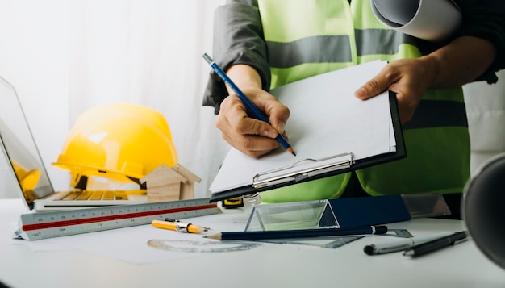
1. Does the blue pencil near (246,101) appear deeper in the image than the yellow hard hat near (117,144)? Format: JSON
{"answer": false}
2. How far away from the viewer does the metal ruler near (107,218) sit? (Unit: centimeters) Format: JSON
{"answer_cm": 80.5}
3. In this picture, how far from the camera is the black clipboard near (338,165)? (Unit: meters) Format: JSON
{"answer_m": 0.742}
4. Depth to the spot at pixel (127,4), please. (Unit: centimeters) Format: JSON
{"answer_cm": 158.7}
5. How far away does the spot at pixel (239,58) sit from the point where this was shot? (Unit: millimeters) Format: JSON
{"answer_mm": 993}
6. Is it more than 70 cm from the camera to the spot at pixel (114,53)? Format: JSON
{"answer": true}
